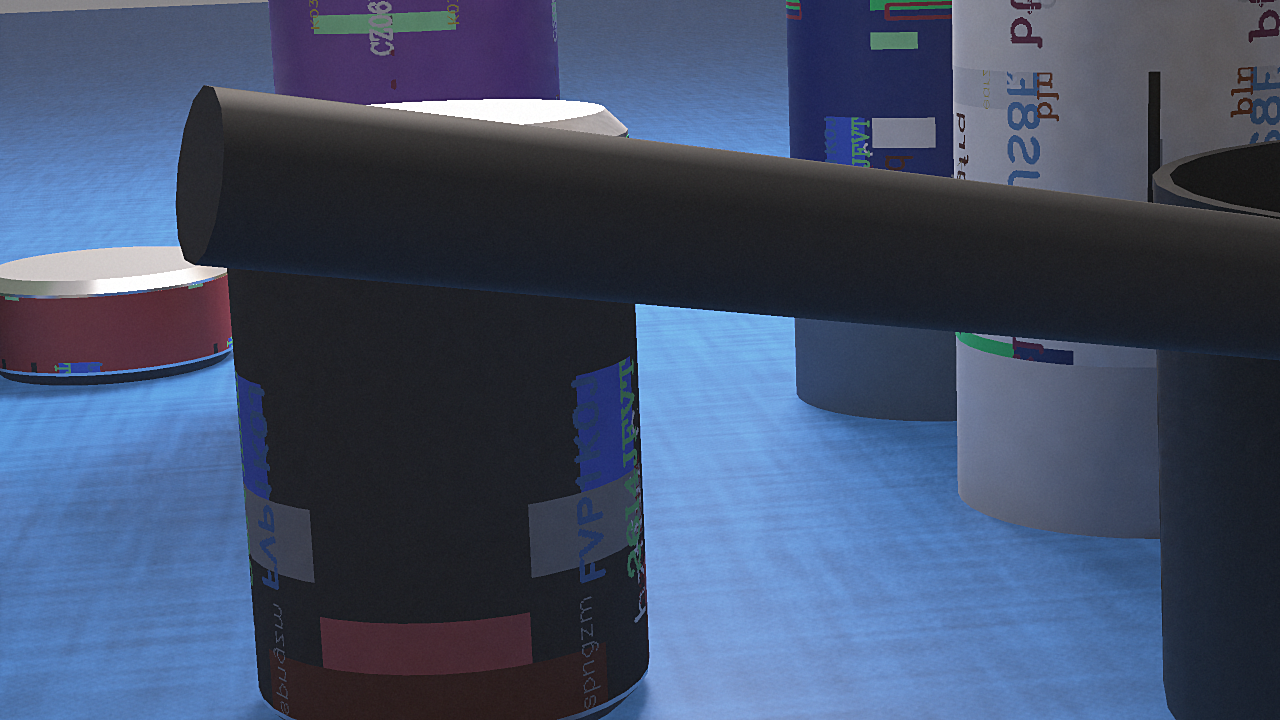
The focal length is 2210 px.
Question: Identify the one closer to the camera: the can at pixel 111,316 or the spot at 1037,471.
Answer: spot at 1037,471

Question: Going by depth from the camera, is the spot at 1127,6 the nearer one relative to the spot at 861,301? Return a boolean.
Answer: False

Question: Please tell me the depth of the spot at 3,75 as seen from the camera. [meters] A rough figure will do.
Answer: 2.51

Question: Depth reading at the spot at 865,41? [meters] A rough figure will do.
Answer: 0.62

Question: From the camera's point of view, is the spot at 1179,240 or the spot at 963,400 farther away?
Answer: spot at 963,400

